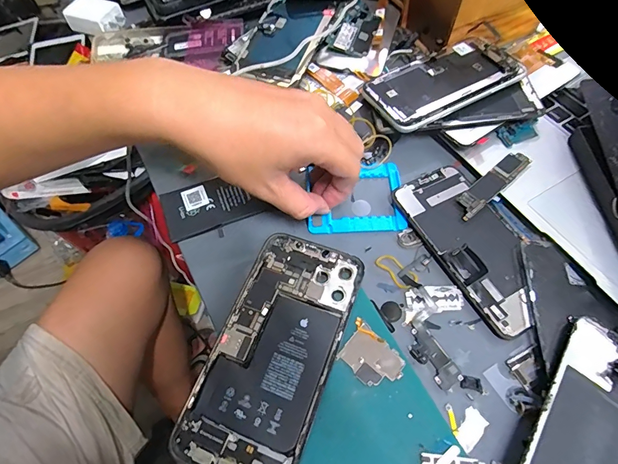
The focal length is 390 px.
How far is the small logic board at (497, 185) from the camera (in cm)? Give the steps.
Edges: (462, 217), (529, 158)
True size ≈ 7.7 cm
Size in the image = √((529 − 462)² + (217 − 158)²) = 89 px
Distance = focal length × true size / size in the image = 390 × 7.7 / 89 = 33.7 cm
